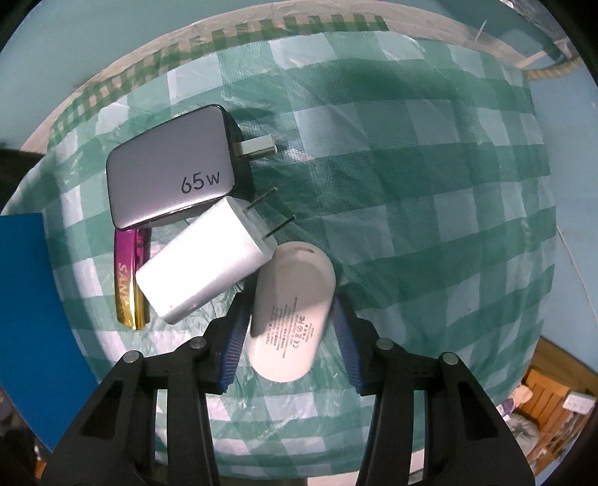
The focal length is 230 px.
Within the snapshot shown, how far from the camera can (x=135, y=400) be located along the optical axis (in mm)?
45

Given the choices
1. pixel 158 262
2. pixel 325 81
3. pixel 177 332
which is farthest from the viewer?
pixel 177 332

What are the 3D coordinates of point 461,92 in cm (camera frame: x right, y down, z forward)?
(12.1, -10.4, 10.2)

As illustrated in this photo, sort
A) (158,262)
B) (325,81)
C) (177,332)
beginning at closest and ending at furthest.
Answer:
1. (158,262)
2. (325,81)
3. (177,332)

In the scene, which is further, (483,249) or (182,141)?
(483,249)

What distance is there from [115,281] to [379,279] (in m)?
0.163

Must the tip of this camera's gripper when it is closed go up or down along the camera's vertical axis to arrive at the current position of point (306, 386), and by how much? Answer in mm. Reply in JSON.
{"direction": "down", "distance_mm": 61}

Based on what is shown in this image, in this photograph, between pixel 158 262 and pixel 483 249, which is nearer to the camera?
pixel 158 262

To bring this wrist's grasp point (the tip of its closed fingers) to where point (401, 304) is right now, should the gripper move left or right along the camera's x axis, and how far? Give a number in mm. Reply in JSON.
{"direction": "right", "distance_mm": 66}

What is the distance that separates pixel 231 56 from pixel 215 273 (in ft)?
0.426

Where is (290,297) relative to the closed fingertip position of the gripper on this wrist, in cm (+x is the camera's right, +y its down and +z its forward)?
(-0.1, -1.2, -2.8)

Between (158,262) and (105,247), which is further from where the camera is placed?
(105,247)

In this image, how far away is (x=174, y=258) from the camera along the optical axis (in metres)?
0.075

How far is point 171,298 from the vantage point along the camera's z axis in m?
0.076

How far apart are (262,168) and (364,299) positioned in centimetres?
9.1

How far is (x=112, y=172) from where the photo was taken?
3.18 inches

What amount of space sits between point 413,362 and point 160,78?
8.13 inches

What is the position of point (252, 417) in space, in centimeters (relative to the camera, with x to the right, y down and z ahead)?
(-2.9, 13.6, 13.9)

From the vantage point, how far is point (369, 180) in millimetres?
115

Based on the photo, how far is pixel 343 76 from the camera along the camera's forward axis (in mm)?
106

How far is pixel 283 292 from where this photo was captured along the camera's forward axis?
0.331 feet

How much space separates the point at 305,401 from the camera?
13.6cm

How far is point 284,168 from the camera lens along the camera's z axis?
0.116 m

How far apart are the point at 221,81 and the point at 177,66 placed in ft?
0.130

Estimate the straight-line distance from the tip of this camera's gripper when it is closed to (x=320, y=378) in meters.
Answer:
0.057

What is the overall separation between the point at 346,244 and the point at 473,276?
9.8cm

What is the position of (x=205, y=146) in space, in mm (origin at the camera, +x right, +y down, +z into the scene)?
(-33, -37, 80)
